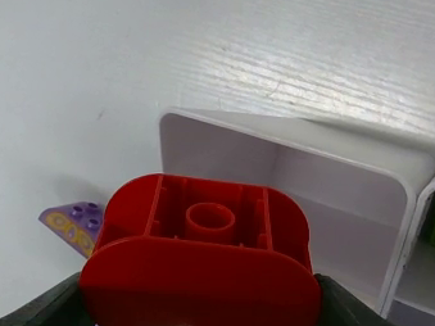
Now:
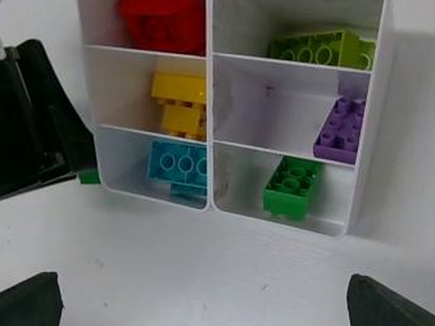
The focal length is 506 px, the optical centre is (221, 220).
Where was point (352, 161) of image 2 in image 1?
out of view
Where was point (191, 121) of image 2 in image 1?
hidden
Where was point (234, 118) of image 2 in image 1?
out of view
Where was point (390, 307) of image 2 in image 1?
on the gripper
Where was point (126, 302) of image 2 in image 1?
out of view
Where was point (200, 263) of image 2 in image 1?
out of view
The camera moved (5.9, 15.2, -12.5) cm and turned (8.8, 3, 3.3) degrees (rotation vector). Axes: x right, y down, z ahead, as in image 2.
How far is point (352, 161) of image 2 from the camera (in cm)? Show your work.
In image 1: out of view, so can't triangulate
Depth by eye ≈ 33.0 cm
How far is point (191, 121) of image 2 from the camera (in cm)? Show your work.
In image 1: hidden, so can't triangulate
Depth by eye ≈ 39.4 cm
